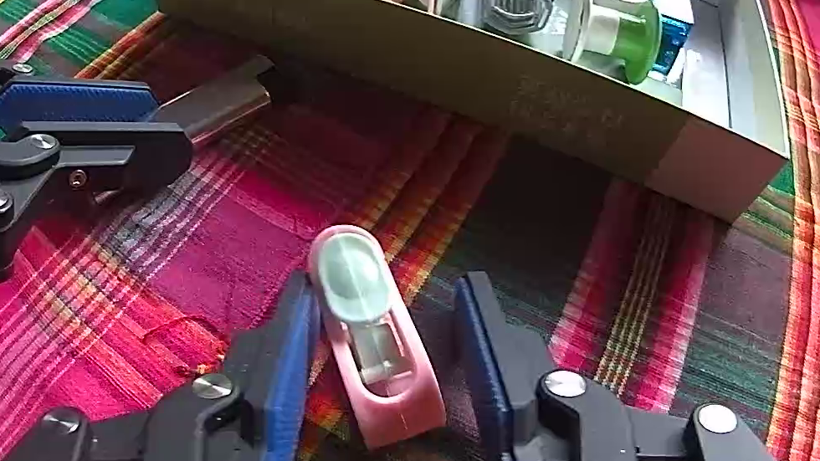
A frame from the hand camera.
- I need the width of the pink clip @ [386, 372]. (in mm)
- approx. 17 mm
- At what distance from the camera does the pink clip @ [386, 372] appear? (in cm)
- approx. 10.0 cm
